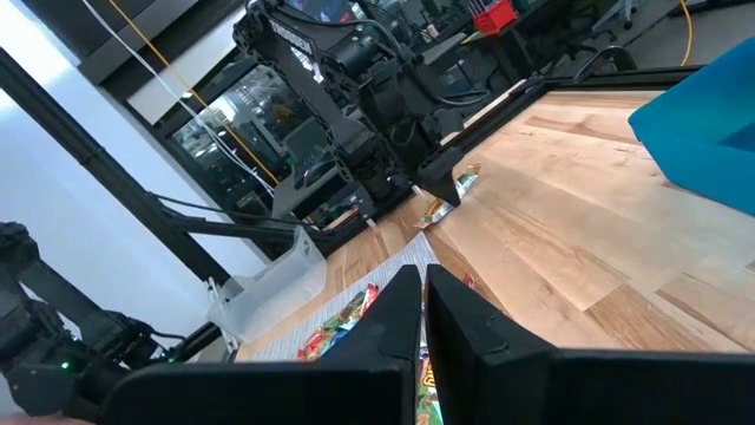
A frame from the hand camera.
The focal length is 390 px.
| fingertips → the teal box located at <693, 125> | 0.358 meters. |
